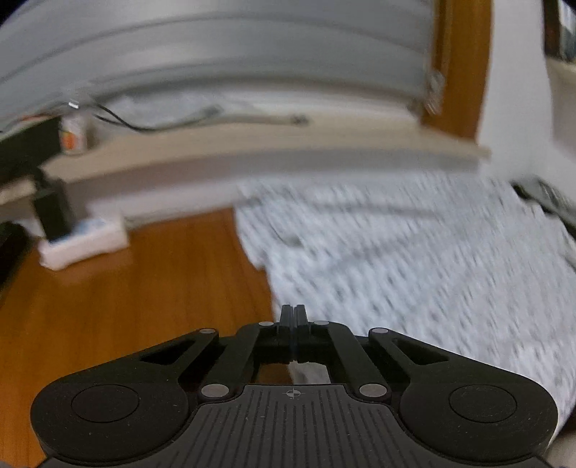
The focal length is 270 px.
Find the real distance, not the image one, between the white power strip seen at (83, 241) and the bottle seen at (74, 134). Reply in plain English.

Best guess: 12.7 cm.

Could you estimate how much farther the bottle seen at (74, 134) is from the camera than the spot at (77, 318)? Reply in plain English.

Roughly 2.9 cm.

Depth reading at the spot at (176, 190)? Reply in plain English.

The spot at (176, 190) sits about 33.6 cm away.

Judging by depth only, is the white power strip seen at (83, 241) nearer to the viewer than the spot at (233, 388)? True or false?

false

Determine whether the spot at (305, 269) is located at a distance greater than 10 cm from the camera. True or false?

true

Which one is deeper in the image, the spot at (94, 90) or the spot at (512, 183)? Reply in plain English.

The spot at (512, 183) is further.

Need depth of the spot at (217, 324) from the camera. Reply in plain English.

Roughly 20.7 cm.

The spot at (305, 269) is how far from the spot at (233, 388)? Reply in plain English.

Straight line: 19.3 cm.

